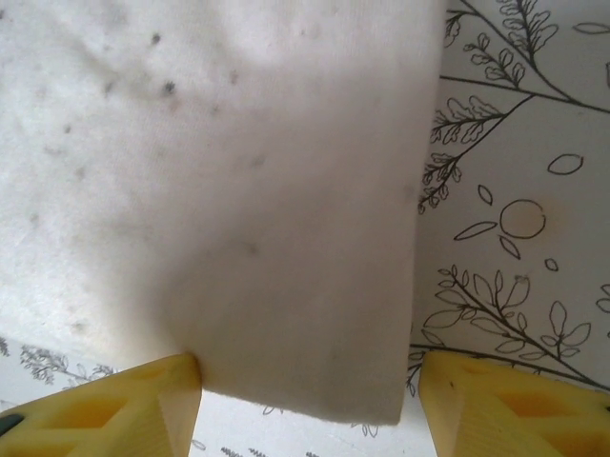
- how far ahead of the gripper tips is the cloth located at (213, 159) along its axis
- 1.2 in
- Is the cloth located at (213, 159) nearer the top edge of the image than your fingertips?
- yes
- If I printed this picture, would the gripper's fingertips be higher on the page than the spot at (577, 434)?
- yes
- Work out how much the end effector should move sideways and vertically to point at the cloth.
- left: 1.1 in / up: 1.8 in
